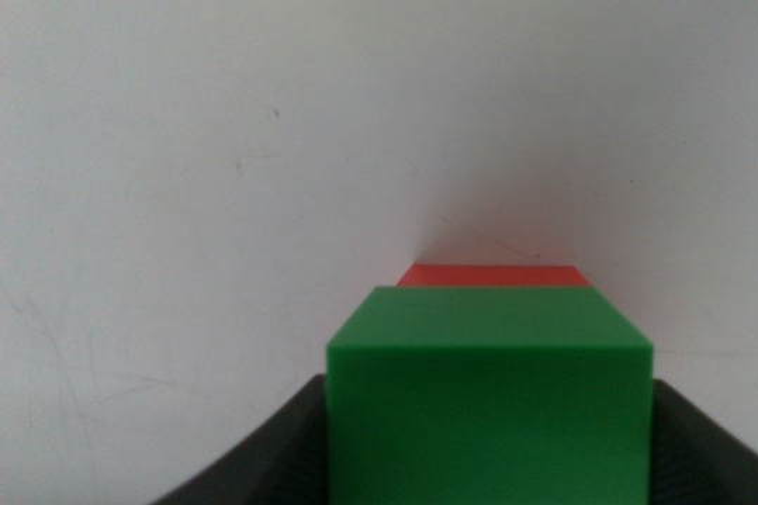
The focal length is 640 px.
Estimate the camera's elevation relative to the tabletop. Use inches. approx. 7.3 inches
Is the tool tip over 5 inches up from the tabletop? no
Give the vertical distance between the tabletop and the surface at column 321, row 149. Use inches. approx. 0.0 inches
